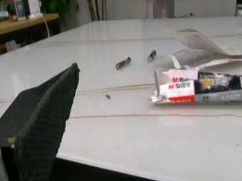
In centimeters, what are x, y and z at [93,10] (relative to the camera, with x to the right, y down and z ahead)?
(-31.1, -70.0, 262.8)

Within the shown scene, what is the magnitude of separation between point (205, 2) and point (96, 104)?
7.619 ft

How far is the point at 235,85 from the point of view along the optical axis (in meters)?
0.267

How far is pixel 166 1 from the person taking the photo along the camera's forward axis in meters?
1.929

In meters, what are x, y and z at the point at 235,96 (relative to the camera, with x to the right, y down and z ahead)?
(0.141, 0.006, 0.265)

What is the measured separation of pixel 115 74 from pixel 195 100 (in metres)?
0.168

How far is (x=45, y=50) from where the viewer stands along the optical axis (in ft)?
2.164

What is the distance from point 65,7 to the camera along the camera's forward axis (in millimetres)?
2841

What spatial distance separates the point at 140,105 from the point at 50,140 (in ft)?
0.684

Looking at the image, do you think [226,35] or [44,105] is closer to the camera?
[44,105]

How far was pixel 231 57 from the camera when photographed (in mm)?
371

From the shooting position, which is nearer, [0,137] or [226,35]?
[0,137]

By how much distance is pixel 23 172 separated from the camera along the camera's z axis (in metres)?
0.077

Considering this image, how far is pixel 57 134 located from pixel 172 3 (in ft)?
6.599

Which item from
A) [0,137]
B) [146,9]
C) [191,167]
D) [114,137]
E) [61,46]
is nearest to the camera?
[0,137]

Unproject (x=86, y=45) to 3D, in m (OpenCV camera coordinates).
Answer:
(-0.095, -0.096, 0.648)

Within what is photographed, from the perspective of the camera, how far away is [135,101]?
304 mm

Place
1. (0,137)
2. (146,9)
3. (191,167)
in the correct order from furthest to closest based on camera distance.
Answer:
(146,9), (191,167), (0,137)

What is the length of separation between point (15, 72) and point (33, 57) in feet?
0.345

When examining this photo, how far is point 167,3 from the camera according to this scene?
1.931m

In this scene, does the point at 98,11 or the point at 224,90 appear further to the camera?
the point at 98,11

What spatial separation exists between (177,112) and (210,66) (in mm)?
145

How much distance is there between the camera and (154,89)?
323 millimetres
